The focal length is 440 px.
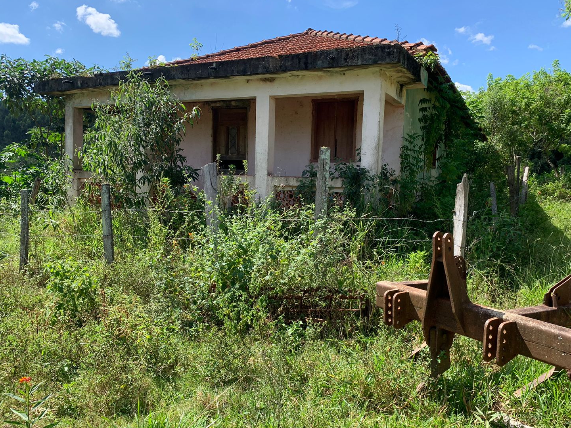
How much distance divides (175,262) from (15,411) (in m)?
3.05

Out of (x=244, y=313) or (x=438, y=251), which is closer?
(x=438, y=251)

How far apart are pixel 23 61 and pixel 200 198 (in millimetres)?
9191

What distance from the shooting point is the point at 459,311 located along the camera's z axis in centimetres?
244

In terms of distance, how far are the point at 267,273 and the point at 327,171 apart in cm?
151

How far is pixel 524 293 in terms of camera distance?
15.0 feet

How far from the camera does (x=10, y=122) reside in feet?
89.7

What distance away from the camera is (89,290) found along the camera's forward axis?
4770 millimetres

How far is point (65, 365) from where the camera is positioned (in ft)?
12.1

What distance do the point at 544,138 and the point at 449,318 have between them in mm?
19795

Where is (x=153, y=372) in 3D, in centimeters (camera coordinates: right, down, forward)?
(-109, 131, 360)

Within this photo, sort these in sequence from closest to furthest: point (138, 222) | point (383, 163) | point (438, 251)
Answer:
1. point (438, 251)
2. point (138, 222)
3. point (383, 163)

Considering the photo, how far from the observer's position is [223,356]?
3.57 m

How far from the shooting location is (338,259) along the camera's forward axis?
4718 mm

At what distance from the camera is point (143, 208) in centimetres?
697

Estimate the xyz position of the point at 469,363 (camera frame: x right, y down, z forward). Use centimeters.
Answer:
(138, 112, 326)

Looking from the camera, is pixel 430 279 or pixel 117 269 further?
pixel 117 269

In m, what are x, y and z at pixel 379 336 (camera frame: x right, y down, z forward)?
(0.83, 1.08, 3.84)

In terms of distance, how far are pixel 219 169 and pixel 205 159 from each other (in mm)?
1436

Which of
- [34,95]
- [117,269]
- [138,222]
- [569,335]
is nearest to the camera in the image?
[569,335]

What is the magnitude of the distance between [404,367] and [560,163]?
76.6 feet

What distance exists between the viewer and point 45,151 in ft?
42.6

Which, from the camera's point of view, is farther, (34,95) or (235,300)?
(34,95)
